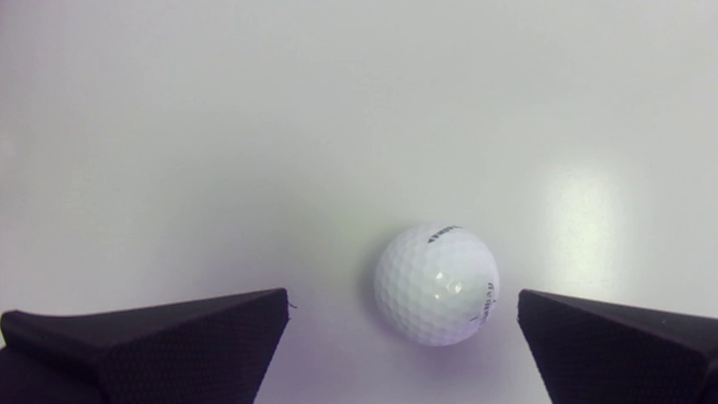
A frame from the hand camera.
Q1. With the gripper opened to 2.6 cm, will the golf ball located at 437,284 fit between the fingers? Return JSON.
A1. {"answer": false}

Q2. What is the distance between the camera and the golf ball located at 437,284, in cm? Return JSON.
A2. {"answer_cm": 11.4}

